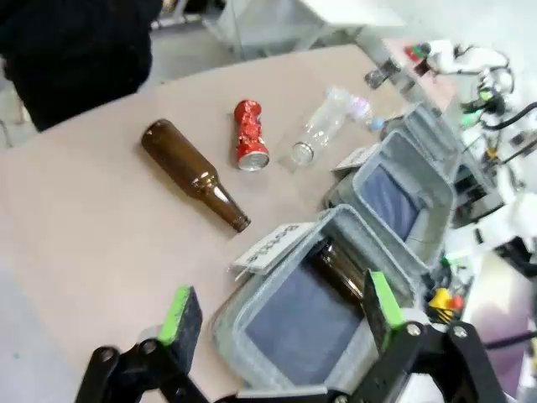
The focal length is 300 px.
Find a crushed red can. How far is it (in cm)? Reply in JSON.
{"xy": [252, 153], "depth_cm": 46.1}
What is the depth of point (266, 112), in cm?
58.7
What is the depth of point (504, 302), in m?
0.88
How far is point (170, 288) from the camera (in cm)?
36.0
